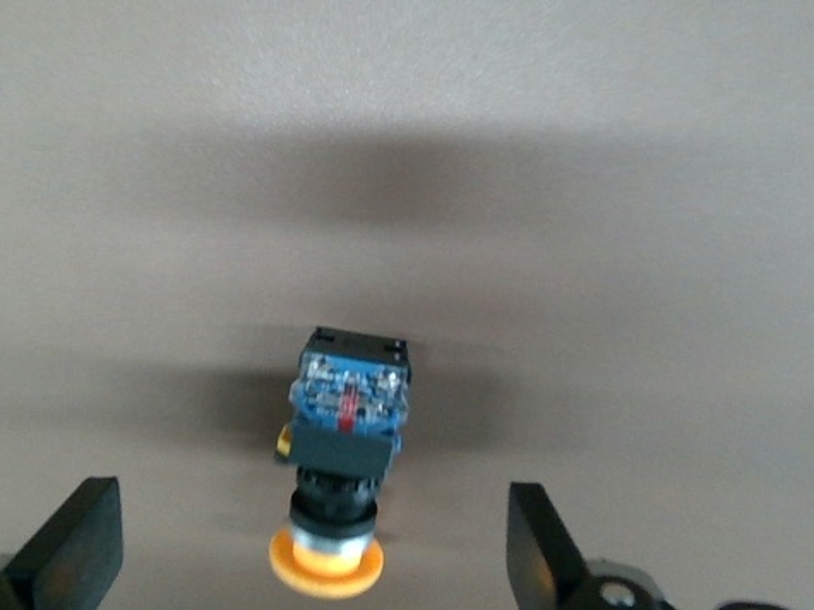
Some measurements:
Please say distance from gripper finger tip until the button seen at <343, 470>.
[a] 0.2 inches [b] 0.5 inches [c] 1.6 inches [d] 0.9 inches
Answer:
c
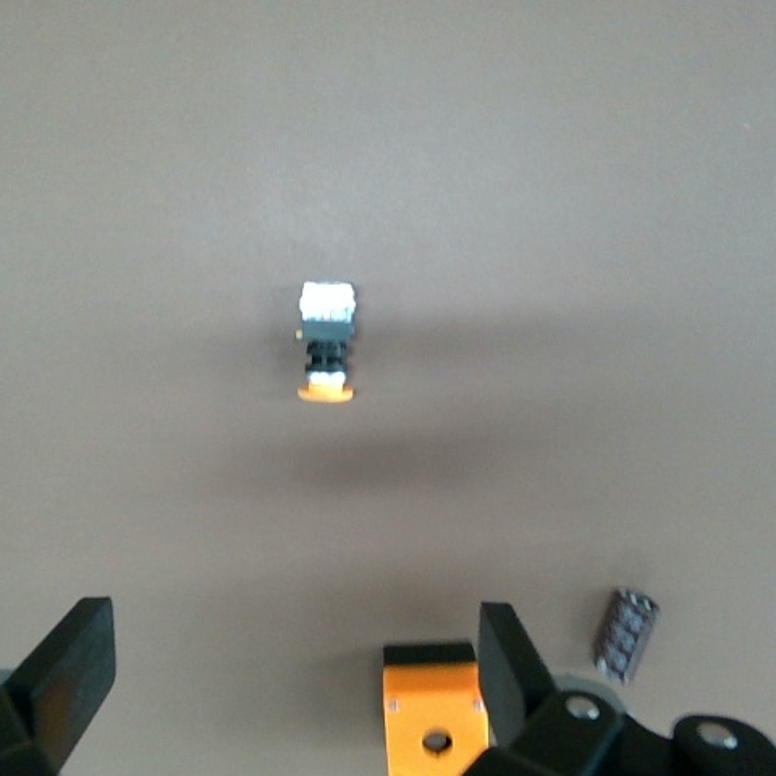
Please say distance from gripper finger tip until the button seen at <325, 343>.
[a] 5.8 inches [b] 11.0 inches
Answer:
b
